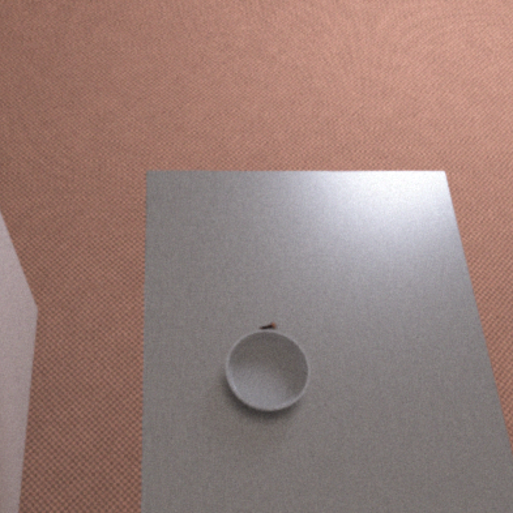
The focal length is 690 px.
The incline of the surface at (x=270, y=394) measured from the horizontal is 0°.
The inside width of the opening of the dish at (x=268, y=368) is 12.7cm.
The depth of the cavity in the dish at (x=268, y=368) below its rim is 2.8cm.
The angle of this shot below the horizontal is 58°.
